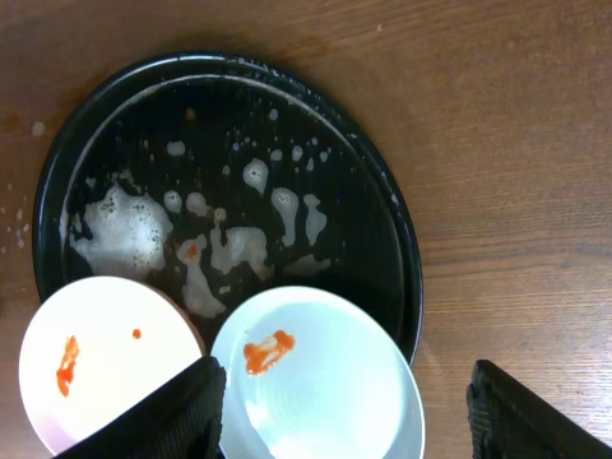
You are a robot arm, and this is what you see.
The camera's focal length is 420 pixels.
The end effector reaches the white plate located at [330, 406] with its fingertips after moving 1.1 centimetres to the left, 19.7 centimetres down and 17.2 centimetres forward.
